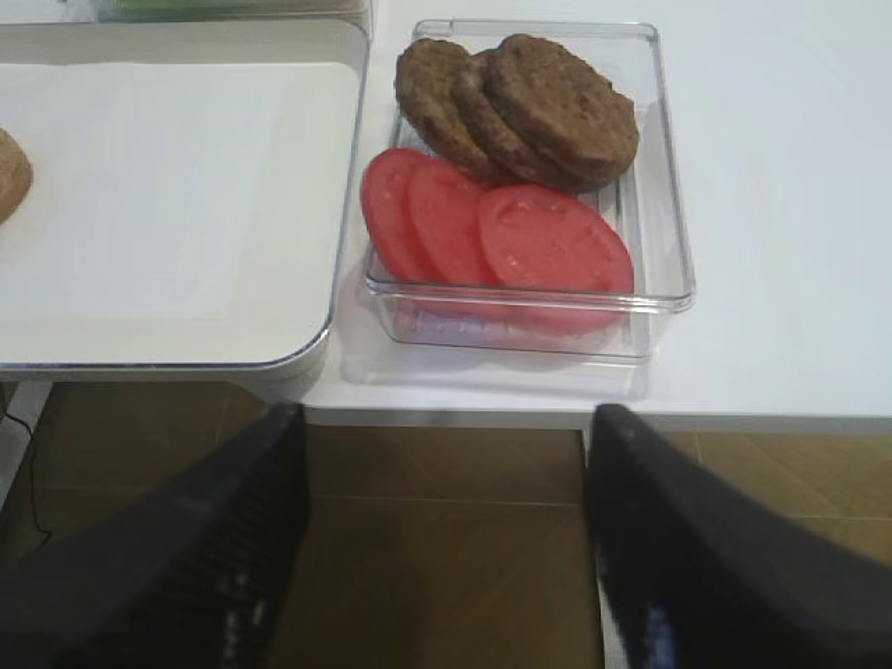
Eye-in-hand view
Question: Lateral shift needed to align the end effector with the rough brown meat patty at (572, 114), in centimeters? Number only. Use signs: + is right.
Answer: 6.2

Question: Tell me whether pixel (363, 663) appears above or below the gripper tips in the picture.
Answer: below

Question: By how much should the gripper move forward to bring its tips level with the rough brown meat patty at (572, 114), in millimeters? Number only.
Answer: 243

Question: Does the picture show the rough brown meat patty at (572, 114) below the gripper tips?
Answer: no

